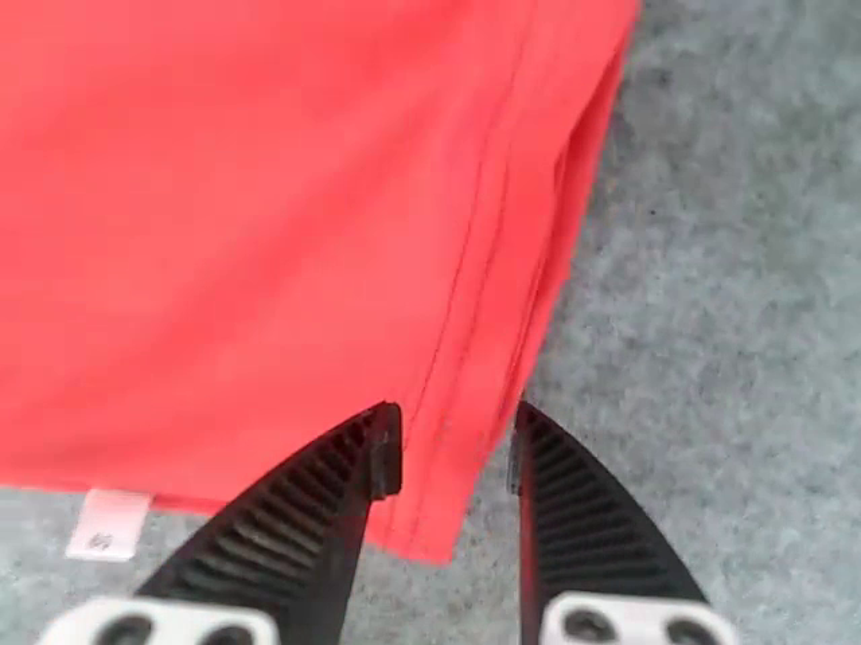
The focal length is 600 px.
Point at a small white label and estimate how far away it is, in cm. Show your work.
Pixel: (106, 526)
Endpoints: (78, 516), (139, 537)
Size in pixels = √((139 - 78)² + (537 - 516)²) = 65 px
Actual size ≈ 2.0 cm
Depth = focal length · actual size / size in pixels = 600 · 2.0 / 65 = 18.5 cm
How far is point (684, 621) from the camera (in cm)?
7.4
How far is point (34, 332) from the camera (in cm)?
17.6
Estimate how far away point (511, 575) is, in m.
0.21
